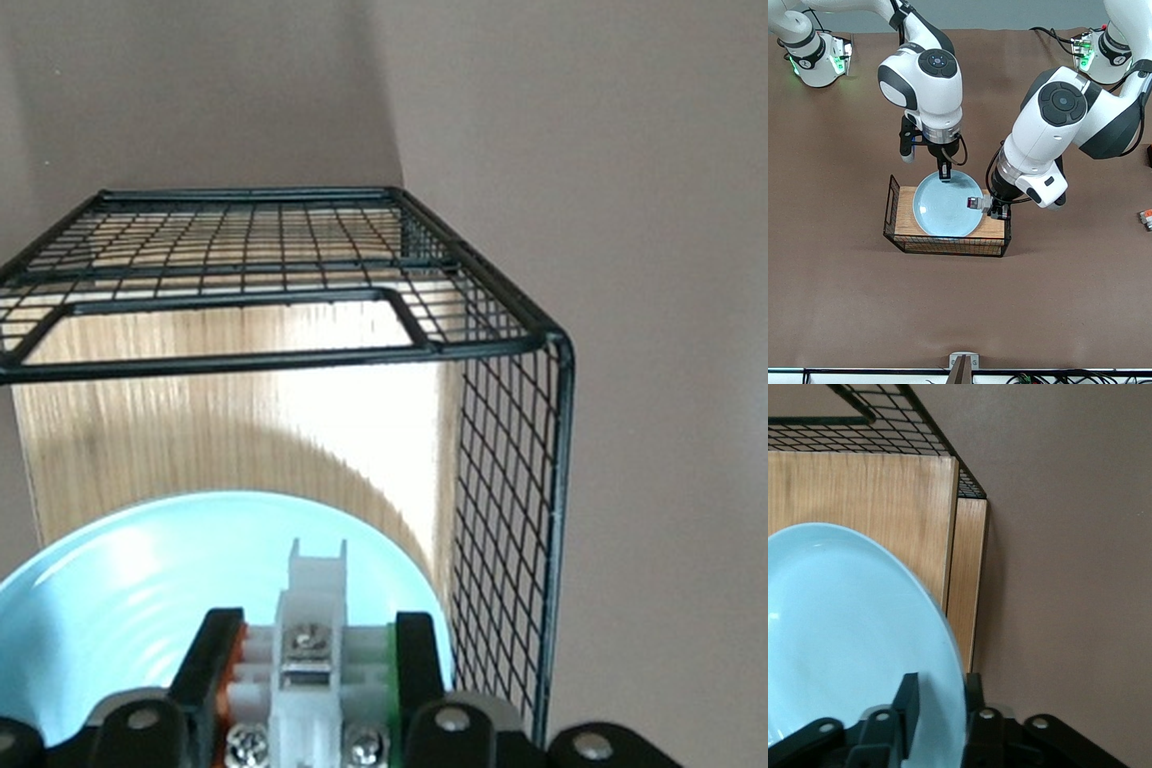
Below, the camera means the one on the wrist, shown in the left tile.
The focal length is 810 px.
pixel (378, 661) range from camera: 13.7 cm.
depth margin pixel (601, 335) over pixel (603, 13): 6.1 cm.
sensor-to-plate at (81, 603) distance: 28.4 cm.
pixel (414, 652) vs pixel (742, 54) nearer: Pixel (414, 652).
